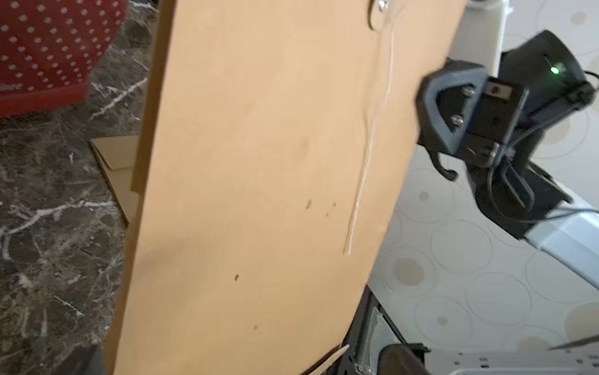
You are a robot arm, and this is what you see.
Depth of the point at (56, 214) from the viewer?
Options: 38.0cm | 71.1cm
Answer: 38.0cm
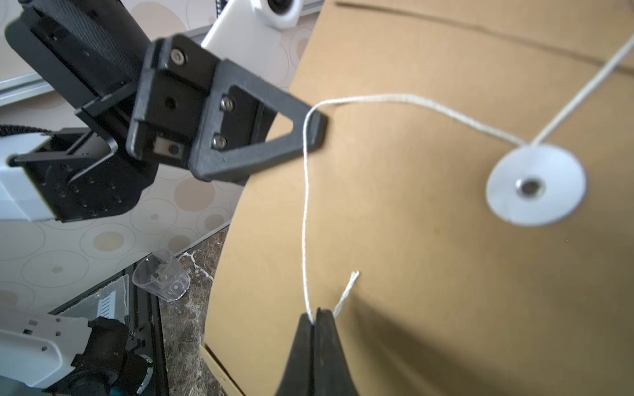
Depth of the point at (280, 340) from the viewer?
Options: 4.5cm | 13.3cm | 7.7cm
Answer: 13.3cm
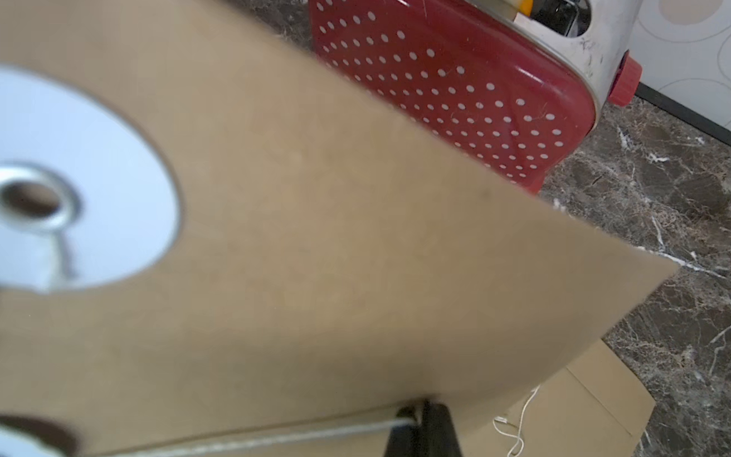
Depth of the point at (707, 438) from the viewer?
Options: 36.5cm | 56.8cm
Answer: 36.5cm
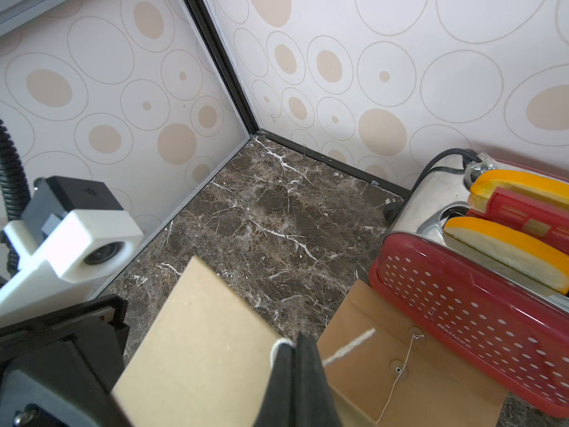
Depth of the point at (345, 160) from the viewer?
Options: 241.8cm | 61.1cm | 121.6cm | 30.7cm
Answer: 61.1cm
